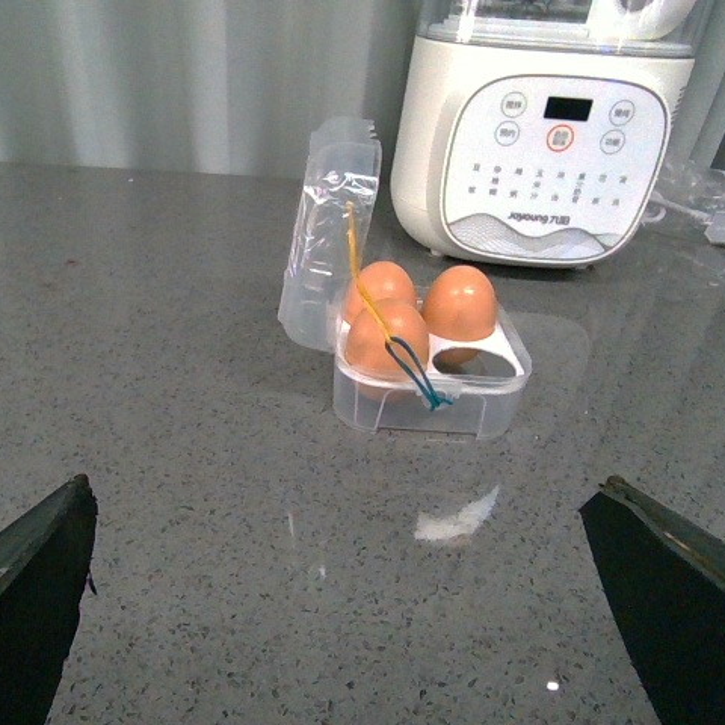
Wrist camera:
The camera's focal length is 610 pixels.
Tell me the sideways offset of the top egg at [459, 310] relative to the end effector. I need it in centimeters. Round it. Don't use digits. nine centimetres to the right
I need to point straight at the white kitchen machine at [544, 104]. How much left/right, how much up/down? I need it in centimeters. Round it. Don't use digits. seventeen centimetres to the right / two centimetres up
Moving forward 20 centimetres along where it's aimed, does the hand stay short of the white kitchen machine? yes
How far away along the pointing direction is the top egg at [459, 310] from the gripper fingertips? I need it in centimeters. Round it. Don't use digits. twenty-three centimetres
